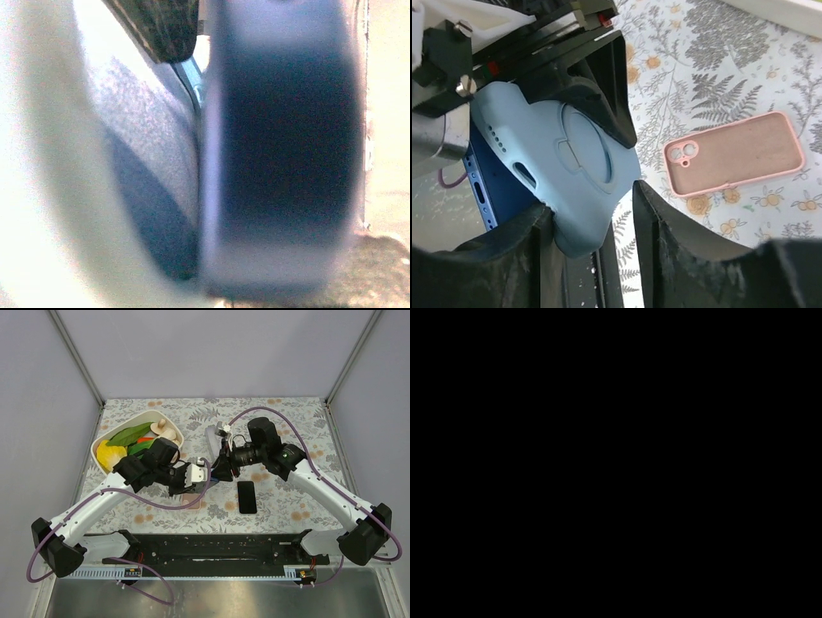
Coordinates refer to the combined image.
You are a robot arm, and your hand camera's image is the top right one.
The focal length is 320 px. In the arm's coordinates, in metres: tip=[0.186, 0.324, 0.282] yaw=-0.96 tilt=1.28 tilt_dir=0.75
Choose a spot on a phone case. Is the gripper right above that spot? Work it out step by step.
Phone case: pixel (559, 159)
Spot straight below the gripper: (598, 188)
Offset right in the image ~ -0.007 m
Offset up in the image ~ 0.007 m
Image right, in the arm's axes = (cos(yaw), sin(yaw)) = (cos(-0.96), sin(-0.96)) = (0.574, -0.819)
Image up, in the arm's axes = (-sin(yaw), cos(yaw)) = (0.819, 0.574)
Move = offset right * image right + offset up * image up = -0.007 * (0.574, -0.819) + 0.007 * (0.819, 0.574) = (0.002, 0.010) m
Goal = tip + move = (0.186, 0.324) + (0.002, 0.010) = (0.188, 0.334) m
Distance to move = sqrt(0.002**2 + 0.010**2) = 0.010 m
Lined up (within 0.02 m)? 0.010 < 0.02, so yes
